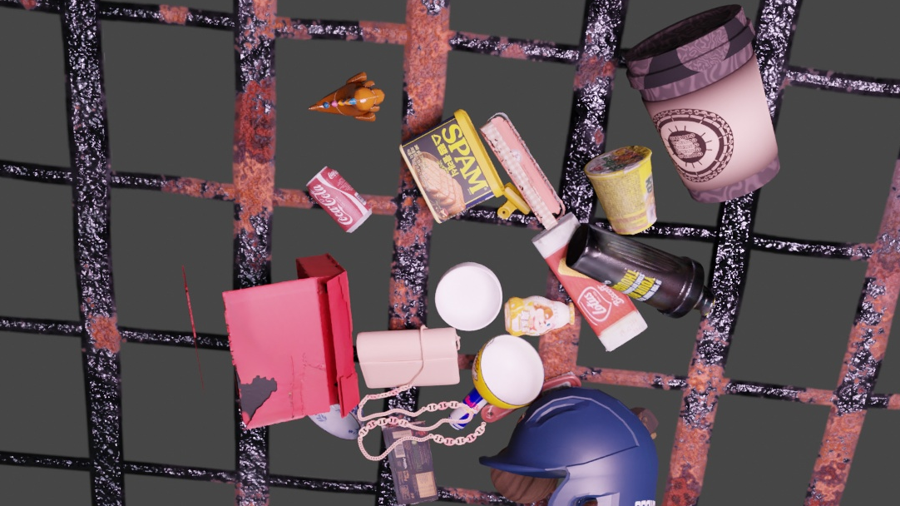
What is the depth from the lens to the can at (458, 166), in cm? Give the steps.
Opposite edges: (432, 128), (473, 206)
Actual size across the view: about 12.9 cm
Size in pixels = sqrt((473 - 432)^2 + (206 - 128)^2) = 88 px
Focal length: about 760 px
Distance from the camera = focal length * actual size / size in pixels = 760 * 12.9 / 88 = 111.4 cm
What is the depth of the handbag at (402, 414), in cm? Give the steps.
Opposite edges: (421, 326), (421, 442)
Actual size across the view: about 17.7 cm
Size in pixels = 442 - 326 = 116 px
Distance from the camera = focal length * actual size / size in pixels = 760 * 17.7 / 116 = 116.0 cm
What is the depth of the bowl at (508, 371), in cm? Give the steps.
Opposite edges: (508, 334), (508, 408)
Actual size across the view: about 11.9 cm
Size in pixels = 408 - 334 = 74 px
Distance from the camera = focal length * actual size / size in pixels = 760 * 11.9 / 74 = 122.2 cm
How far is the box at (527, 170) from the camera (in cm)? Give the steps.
Opposite edges: (490, 118), (556, 219)
Actual size across the view: about 18.0 cm
Size in pixels = sqrt((556 - 490)^2 + (219 - 118)^2) = 121 px
Distance from the camera = focal length * actual size / size in pixels = 760 * 18.0 / 121 = 113.1 cm
